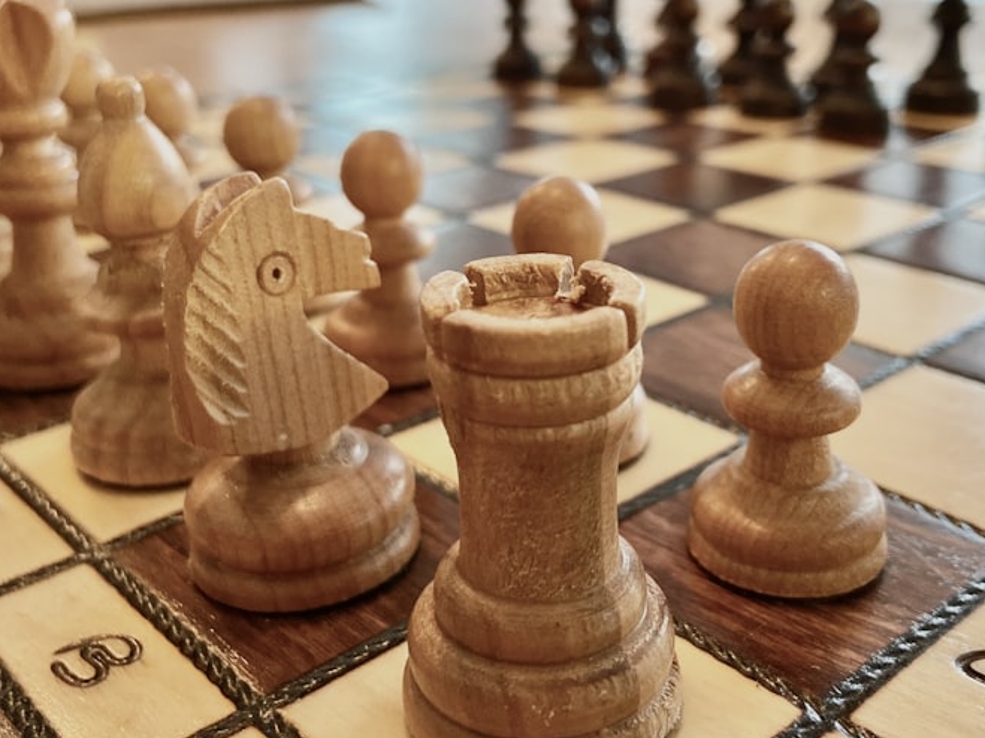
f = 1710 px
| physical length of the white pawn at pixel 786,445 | 4.3 cm |
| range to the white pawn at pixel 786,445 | 21.0 cm |
